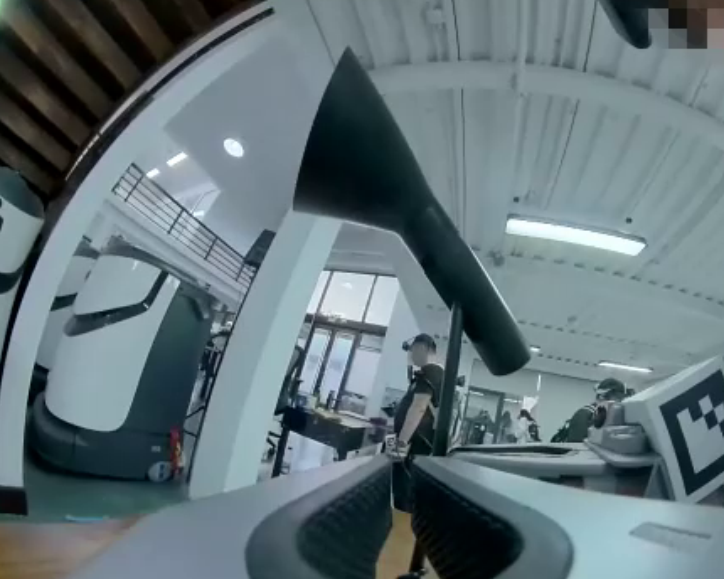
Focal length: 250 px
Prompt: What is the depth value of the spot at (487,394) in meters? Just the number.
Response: 4.10

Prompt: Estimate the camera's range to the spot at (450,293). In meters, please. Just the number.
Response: 0.20

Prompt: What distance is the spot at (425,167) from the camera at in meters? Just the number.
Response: 2.08

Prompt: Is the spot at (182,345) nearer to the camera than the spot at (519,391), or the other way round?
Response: spot at (182,345)

